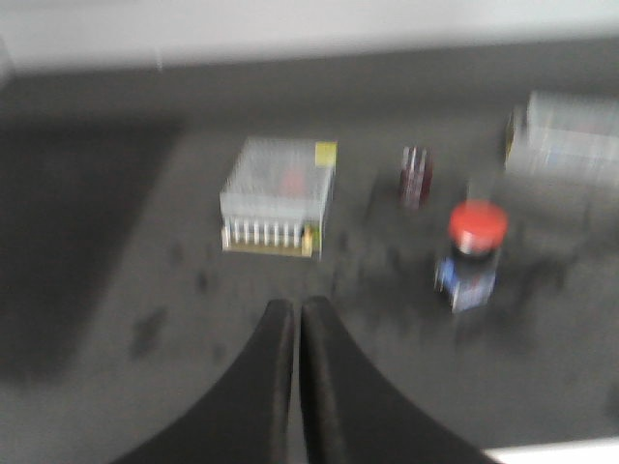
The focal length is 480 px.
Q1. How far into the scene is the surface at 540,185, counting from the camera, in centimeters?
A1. 50.9 centimeters.

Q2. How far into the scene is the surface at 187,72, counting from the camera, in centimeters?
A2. 80.2 centimeters.

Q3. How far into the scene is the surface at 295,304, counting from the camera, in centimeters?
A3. 39.4 centimeters.

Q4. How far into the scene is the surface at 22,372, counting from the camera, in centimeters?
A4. 35.6 centimeters.

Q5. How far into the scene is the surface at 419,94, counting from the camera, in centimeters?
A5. 69.3 centimeters.

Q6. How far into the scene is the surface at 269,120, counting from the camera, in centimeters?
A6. 65.0 centimeters.

